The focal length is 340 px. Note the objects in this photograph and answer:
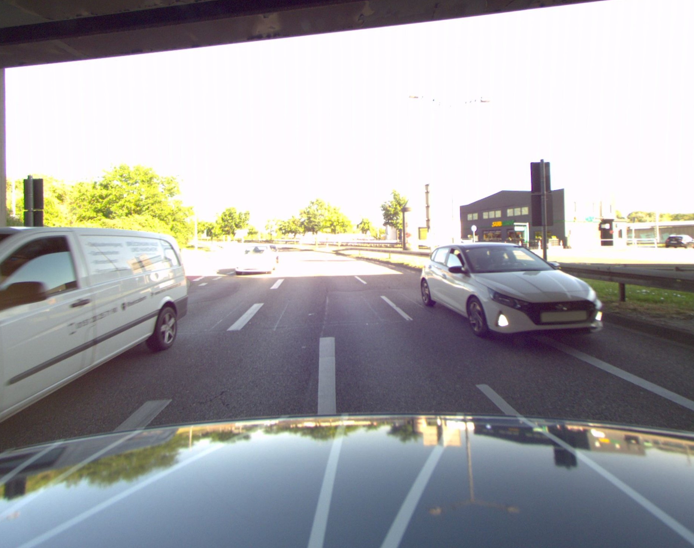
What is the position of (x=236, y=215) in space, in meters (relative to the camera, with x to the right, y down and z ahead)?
(-18.26, -9.39, 53.66)

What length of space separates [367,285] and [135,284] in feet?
29.3

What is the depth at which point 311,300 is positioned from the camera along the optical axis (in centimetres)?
1012

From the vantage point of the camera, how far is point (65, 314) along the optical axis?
3.43 m

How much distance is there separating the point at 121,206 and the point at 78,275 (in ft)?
187

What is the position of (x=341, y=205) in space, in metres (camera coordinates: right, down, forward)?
(-1.42, -10.57, 51.62)

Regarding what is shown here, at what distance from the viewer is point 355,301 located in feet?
32.0

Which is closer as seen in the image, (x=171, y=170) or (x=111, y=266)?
(x=111, y=266)

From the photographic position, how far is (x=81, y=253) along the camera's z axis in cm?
379

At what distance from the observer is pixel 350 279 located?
15.3m

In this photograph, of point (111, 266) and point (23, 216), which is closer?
point (111, 266)

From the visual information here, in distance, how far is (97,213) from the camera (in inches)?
2064

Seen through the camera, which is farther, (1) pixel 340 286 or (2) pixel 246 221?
(2) pixel 246 221

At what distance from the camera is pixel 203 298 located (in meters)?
11.3

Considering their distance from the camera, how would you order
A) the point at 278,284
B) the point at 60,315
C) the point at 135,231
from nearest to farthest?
1. the point at 60,315
2. the point at 278,284
3. the point at 135,231

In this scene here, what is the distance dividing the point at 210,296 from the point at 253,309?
12.2 feet

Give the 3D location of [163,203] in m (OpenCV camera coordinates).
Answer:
(-28.57, -10.84, 50.85)

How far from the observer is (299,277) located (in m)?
17.2

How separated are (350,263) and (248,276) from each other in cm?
939

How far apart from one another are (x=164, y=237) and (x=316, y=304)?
143 feet

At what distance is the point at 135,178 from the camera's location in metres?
51.1

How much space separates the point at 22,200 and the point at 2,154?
5.80ft

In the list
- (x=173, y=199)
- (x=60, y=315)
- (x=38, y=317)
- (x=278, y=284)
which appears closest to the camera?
(x=38, y=317)
